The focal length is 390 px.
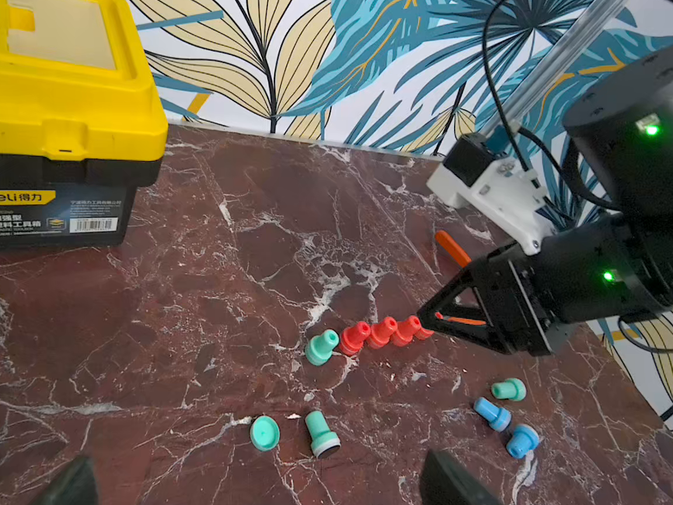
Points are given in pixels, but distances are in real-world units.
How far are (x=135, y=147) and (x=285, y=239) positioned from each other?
0.27 m

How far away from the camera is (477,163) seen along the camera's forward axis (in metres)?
0.31

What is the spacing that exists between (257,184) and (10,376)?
0.37 meters

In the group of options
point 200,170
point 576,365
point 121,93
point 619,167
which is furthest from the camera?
point 576,365

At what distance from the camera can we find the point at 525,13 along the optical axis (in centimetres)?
76.5

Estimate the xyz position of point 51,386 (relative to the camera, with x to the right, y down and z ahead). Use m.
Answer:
(-0.229, 0.101, 0.278)

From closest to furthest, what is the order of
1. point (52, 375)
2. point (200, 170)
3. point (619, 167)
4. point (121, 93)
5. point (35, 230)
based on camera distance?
point (619, 167), point (121, 93), point (52, 375), point (35, 230), point (200, 170)

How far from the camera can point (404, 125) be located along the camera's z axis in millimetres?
850

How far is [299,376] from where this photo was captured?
1.355 feet

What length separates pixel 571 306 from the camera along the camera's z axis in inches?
11.33

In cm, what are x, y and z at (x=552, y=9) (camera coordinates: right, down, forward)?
(37.4, -41.1, 78.8)

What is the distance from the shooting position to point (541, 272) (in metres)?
0.29

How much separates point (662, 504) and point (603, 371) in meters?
0.18

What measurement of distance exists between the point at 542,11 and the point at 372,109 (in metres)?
0.33

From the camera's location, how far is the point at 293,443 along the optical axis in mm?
369

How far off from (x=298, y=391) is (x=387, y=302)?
19.7 cm

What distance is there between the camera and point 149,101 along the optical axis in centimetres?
27.9

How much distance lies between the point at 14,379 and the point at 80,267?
11.1cm

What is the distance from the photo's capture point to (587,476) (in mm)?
565

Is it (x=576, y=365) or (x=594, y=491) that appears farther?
(x=576, y=365)

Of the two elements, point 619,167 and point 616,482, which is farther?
point 616,482

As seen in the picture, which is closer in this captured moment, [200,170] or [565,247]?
[565,247]

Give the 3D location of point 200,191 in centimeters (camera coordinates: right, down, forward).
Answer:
(-18.1, -7.5, 48.9)
